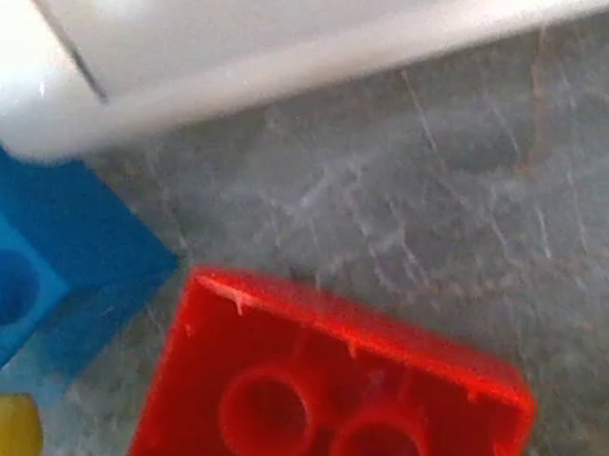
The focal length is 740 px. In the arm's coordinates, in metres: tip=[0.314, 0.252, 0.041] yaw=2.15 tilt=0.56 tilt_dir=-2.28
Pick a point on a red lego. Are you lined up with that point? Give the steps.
Red lego: at (321, 443)
Where the gripper would land: (344, 424)
Gap right in the image ≈ -0.004 m
Gap up in the image ≈ -0.003 m
Image right, in the arm's axes = (cos(yaw), sin(yaw)) = (cos(2.15), sin(2.15)) = (-0.547, 0.837)
Image up, in the arm's axes = (-sin(yaw), cos(yaw)) = (-0.837, -0.547)
Move = gap right · image right + gap up · image up = -0.004 · (-0.547, 0.837) + (-0.003) · (-0.837, -0.547) = (0.005, -0.002) m
Target = tip + move = (0.314, 0.252) + (0.005, -0.002) = (0.319, 0.250) m
Distance to move = √(0.005² + (-0.002)²) = 0.005 m
Lined up (within 0.02 m)? 0.005 < 0.02, so yes
